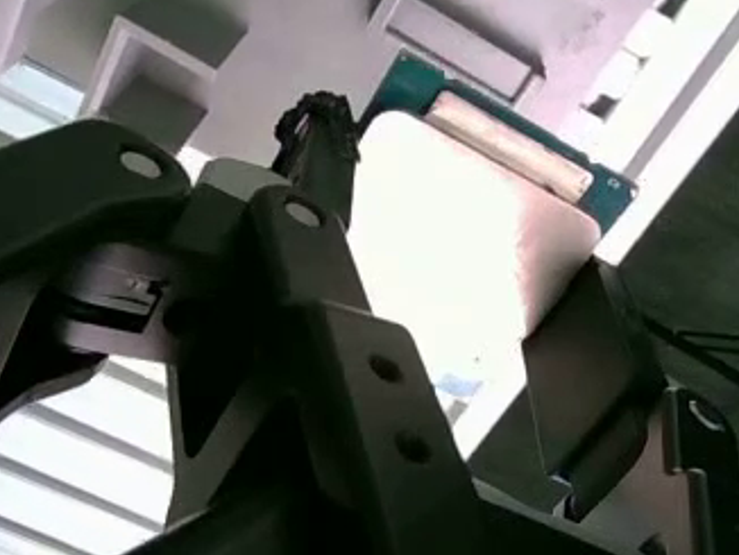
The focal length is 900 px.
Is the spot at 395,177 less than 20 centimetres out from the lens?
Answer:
Yes.
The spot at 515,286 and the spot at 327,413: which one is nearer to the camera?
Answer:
The spot at 327,413.
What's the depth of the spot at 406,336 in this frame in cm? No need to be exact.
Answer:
10 centimetres.
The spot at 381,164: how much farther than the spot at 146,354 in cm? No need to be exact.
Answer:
3 centimetres.
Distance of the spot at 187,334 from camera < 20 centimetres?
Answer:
Yes.
